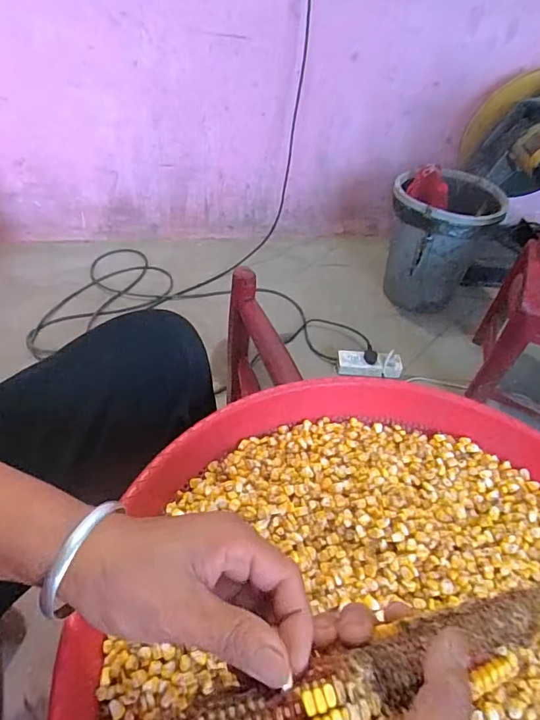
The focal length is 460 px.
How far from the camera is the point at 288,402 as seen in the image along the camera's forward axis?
0.48 m

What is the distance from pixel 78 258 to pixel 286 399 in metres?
1.07

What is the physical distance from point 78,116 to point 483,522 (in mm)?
1289

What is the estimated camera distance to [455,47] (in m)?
1.22

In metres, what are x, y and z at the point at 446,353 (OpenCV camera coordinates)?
(0.452, -0.016, 1.174)

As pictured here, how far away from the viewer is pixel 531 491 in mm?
441

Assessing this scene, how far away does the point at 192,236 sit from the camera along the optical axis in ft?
4.75

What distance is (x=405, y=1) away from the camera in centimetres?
115.4

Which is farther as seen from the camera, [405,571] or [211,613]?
[405,571]

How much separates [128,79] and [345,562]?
122.8cm

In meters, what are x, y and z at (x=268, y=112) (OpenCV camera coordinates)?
(-0.004, -0.670, 1.240)

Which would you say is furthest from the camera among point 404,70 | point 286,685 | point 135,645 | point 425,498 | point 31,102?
point 404,70

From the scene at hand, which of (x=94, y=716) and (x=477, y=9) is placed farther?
(x=477, y=9)

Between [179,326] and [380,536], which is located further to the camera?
[179,326]

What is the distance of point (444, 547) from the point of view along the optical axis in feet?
1.27

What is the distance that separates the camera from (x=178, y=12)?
42.48 inches

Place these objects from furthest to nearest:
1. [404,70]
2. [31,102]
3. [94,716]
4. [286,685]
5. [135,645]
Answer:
[404,70]
[31,102]
[135,645]
[94,716]
[286,685]

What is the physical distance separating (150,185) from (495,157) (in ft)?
3.21

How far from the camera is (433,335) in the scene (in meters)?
1.22

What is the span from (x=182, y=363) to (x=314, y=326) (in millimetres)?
770

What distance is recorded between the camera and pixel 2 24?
1.01 meters

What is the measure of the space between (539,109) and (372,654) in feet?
4.54

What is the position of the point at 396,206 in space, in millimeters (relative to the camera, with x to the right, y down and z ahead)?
(311, -377, 1125)
